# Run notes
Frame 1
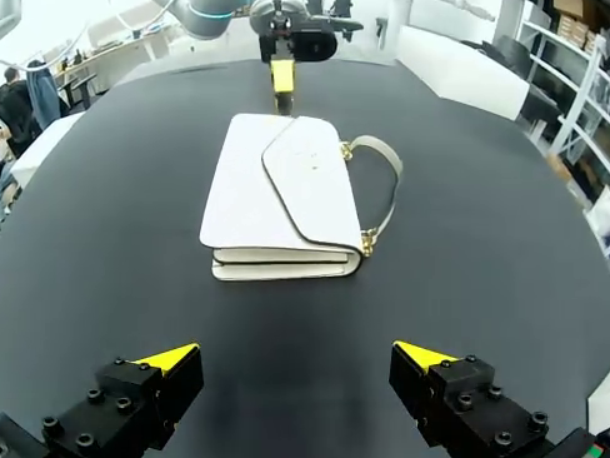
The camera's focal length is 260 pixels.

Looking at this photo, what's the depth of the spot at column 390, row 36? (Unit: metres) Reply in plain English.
Roughly 1.86 meters from the viewpoint.
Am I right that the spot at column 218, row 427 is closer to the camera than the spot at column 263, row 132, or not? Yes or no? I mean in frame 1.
yes
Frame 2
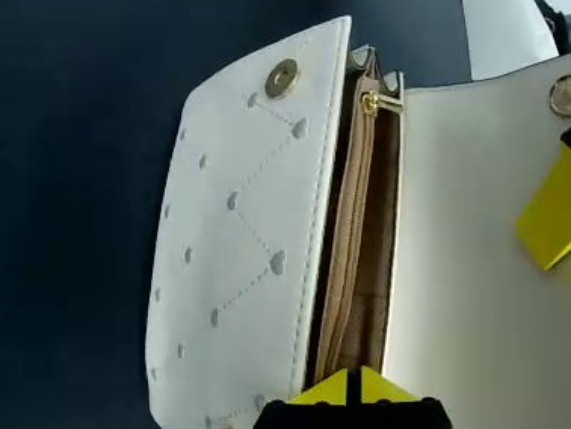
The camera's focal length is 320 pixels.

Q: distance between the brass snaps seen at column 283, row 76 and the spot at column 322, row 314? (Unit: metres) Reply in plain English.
Roughly 0.10 meters in a straight line.
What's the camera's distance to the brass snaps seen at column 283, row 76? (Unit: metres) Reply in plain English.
Approximately 0.13 meters.
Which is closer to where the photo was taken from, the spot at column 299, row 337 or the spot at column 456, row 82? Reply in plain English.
the spot at column 299, row 337
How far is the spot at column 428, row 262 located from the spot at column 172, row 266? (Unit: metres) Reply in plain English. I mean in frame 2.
Approximately 0.14 meters.
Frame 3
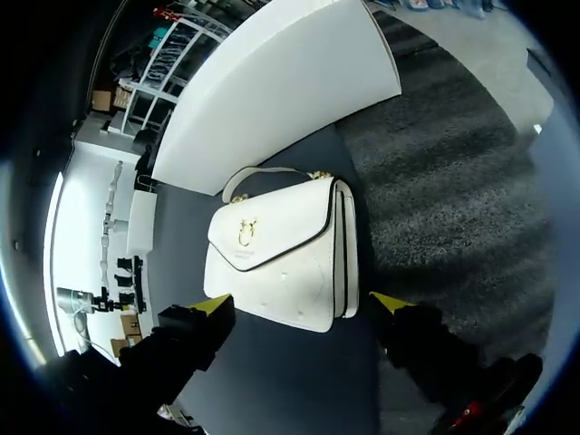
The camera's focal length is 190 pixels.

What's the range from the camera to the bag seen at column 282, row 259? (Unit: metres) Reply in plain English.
The depth is 0.16 meters.
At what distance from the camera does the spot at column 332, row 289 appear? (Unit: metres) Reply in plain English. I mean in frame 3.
Estimated at 0.13 meters.
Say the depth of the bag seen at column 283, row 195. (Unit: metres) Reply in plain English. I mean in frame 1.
About 0.22 meters from the camera.
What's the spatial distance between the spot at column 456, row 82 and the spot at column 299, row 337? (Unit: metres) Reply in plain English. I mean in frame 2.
It's about 0.50 meters.
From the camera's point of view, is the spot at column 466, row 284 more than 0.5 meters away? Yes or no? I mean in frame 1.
no
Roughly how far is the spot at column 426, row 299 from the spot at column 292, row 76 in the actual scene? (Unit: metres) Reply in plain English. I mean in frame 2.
Roughly 0.12 meters.
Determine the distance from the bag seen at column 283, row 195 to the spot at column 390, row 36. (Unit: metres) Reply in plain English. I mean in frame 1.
Just about 2.53 meters.
